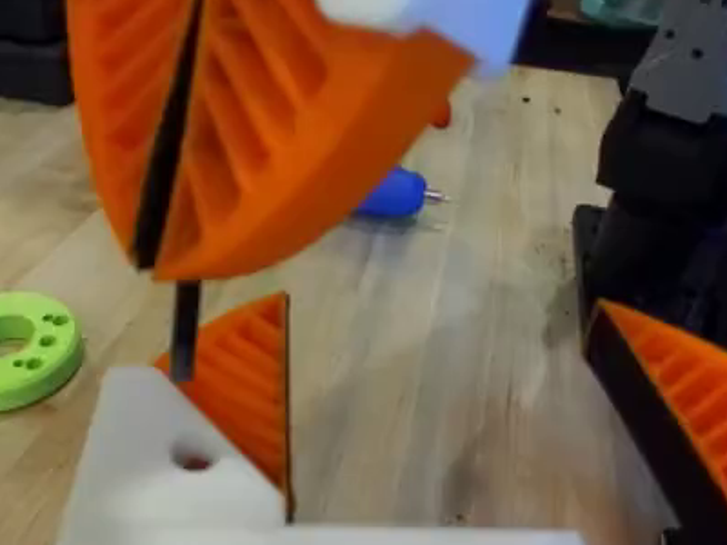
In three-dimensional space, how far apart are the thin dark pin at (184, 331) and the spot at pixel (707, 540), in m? about 0.106 meters
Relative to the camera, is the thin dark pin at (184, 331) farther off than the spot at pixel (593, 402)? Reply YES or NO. NO
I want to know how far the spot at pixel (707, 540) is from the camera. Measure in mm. about 131 millimeters
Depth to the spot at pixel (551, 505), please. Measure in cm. about 34.9 centimeters
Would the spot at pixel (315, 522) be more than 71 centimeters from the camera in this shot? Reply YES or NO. NO
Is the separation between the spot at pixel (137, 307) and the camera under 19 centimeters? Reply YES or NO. NO
